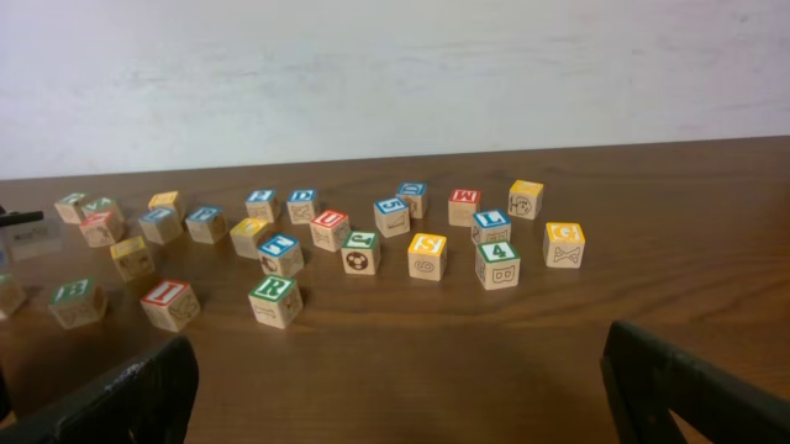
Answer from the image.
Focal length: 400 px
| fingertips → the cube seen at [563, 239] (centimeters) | 30.3 |
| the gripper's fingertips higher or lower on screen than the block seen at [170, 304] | lower |
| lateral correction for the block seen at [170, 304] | left |
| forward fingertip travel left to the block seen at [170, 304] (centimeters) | 19.6 |
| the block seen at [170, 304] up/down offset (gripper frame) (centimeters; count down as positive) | 12.7 |
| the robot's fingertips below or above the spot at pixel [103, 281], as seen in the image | below |
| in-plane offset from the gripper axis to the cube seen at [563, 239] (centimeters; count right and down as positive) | [15.2, 9.2] |
